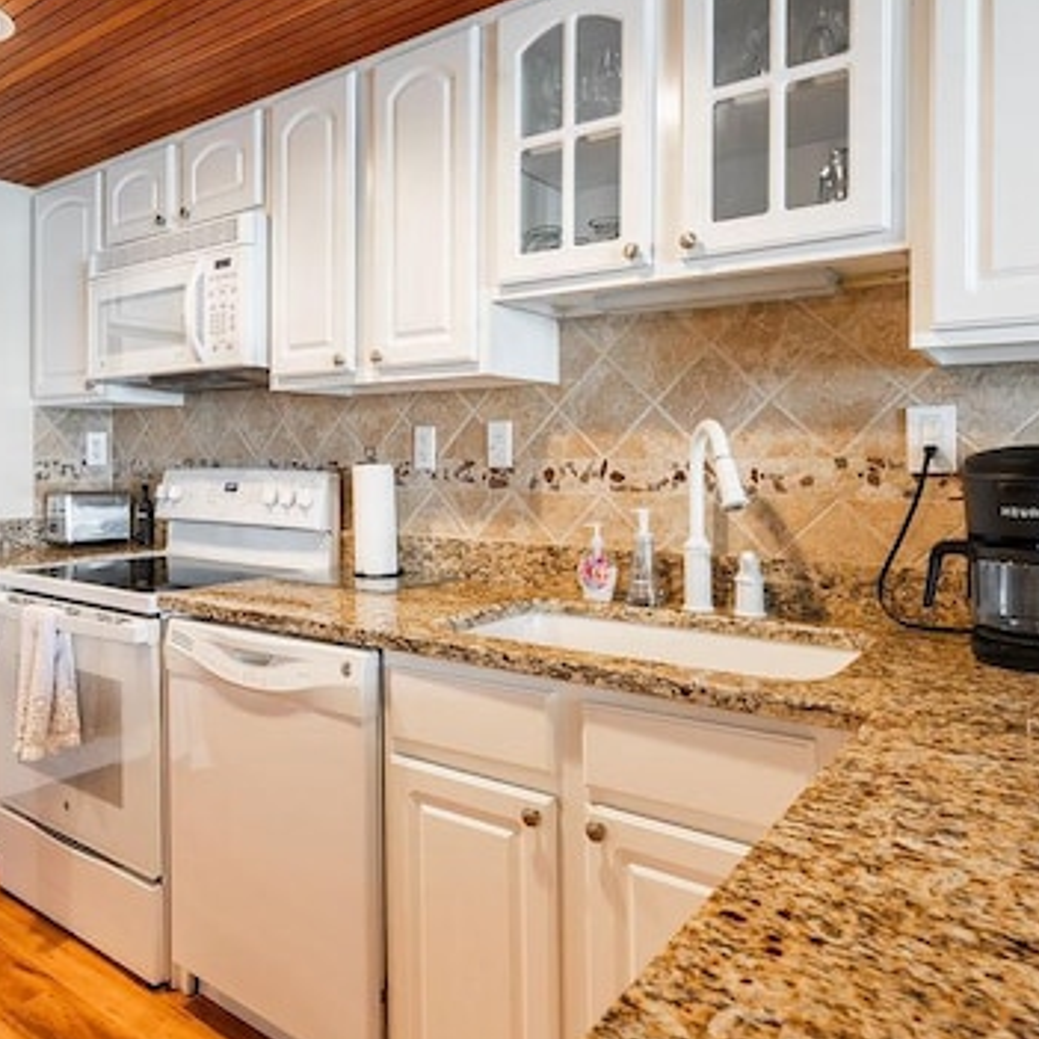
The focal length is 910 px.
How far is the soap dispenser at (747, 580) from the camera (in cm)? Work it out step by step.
Endpoints: (749, 549), (749, 618)
Physical size ≈ 13.4 cm
Size in pixels = 618 - 549 = 69 px
Depth = focal length * physical size / size in pixels = 910 * 13.4 / 69 = 176.7 cm
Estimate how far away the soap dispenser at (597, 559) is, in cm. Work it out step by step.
Endpoints: (597, 524), (597, 603)
Physical size ≈ 17.1 cm
Size in pixels = 603 - 524 = 79 px
Depth = focal length * physical size / size in pixels = 910 * 17.1 / 79 = 197.0 cm
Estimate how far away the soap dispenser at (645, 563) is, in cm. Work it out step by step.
Endpoints: (643, 507), (642, 607)
Physical size ≈ 20.9 cm
Size in pixels = sqrt((643 - 642)^2 + (607 - 507)^2) = 100 px
Depth = focal length * physical size / size in pixels = 910 * 20.9 / 100 = 190.2 cm
